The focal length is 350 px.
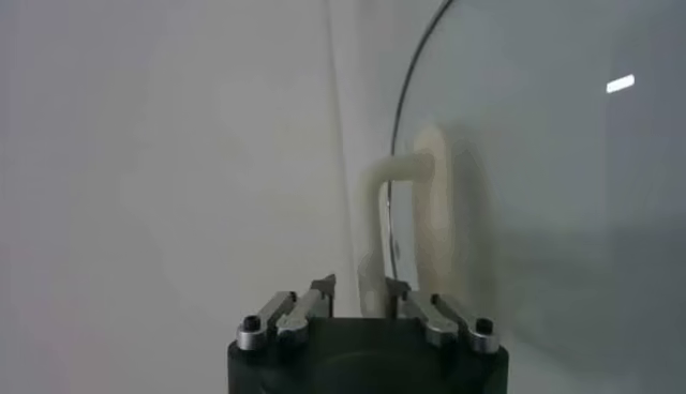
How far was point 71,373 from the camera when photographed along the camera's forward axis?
441 mm

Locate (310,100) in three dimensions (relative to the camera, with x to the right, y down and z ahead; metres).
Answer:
(-0.054, -0.153, 0.550)

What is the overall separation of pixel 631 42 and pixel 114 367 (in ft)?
1.925

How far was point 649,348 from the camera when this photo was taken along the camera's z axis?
127 mm

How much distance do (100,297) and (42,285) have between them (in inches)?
2.67

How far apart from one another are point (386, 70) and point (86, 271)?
1.483 feet

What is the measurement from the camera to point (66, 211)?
0.457 meters

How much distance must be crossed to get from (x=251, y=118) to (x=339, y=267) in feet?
0.856

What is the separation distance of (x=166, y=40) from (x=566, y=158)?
55.0 centimetres

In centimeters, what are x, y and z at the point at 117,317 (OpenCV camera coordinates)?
(-29.9, 15.7, 46.0)

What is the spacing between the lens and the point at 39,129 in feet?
1.505

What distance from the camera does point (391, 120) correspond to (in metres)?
0.331

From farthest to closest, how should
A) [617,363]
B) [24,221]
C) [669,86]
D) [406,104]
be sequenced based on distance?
[24,221] → [406,104] → [617,363] → [669,86]

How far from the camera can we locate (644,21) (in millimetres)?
115

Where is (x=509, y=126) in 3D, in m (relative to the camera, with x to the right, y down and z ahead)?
(0.084, -0.037, 0.180)

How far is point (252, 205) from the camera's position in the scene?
51.7 cm

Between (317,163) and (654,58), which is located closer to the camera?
(654,58)

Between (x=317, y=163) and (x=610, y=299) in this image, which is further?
(x=317, y=163)

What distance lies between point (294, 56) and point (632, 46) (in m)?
0.495

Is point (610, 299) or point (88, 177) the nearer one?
point (610, 299)

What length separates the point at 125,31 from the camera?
1.636ft

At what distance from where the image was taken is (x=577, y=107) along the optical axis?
14.2 cm

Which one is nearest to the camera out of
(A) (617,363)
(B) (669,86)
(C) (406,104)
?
(B) (669,86)
